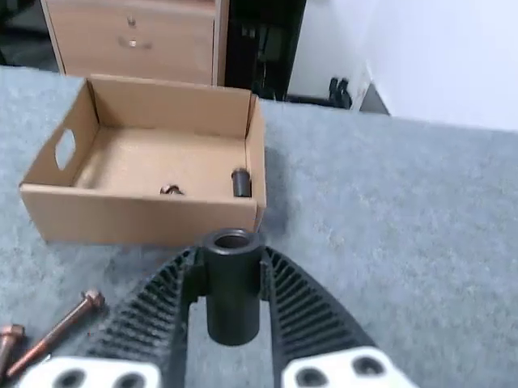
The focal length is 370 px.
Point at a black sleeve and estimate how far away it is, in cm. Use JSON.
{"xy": [232, 284], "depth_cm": 12.2}
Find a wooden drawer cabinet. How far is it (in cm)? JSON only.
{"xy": [130, 36], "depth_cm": 109.8}
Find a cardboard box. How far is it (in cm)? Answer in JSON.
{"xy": [122, 217], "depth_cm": 30.0}
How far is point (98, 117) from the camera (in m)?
0.417
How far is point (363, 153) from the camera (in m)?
0.415
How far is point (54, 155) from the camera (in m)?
0.327
